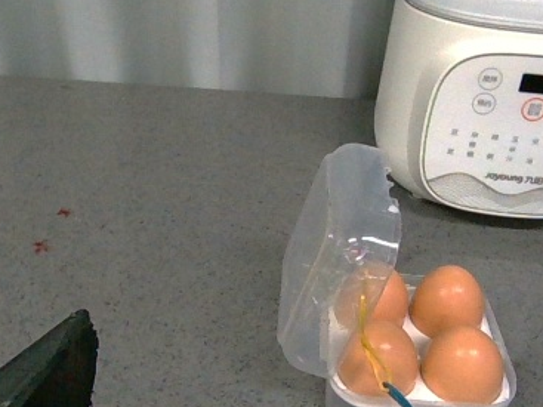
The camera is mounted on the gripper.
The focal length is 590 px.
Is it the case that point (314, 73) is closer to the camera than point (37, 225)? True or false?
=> false
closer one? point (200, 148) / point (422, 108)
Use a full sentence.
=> Comparing point (200, 148) and point (422, 108), the smaller distance from the camera belongs to point (422, 108).
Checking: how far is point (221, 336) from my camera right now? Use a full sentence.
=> In camera coordinates, point (221, 336) has a depth of 0.375 m.
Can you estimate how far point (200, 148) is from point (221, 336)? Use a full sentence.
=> distance from point (221, 336) to point (200, 148) is roughly 0.276 m
